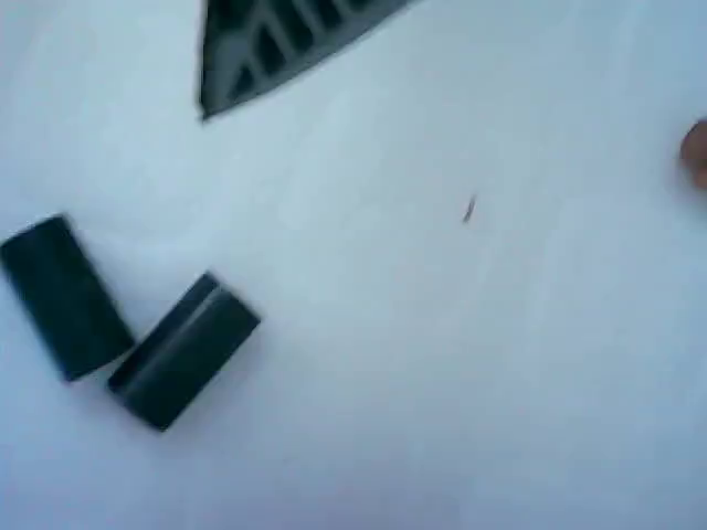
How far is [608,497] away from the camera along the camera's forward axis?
26.6 centimetres

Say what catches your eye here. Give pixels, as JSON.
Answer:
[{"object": "sleeves", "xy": [63, 296]}]

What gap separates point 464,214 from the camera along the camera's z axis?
11.00 inches

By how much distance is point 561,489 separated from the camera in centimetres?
26.7

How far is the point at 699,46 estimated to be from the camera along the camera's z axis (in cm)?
27.7

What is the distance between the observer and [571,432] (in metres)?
0.27

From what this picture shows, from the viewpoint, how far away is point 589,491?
266 mm

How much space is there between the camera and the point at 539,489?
0.877 ft

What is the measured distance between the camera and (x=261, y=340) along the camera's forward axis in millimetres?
278
